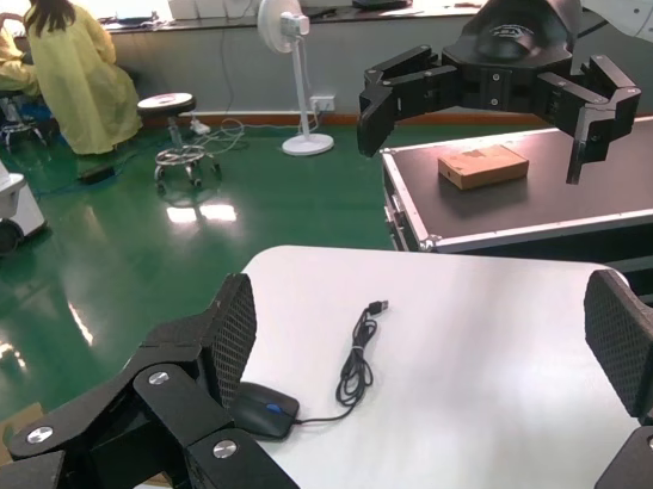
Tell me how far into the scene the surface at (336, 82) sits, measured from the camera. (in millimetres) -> 3527
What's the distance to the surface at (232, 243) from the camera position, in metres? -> 2.428
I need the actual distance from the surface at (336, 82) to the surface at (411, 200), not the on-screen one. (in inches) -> 87.2
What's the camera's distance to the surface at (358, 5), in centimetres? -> 332.5
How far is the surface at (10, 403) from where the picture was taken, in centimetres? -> 167.4
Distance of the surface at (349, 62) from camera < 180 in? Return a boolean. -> true
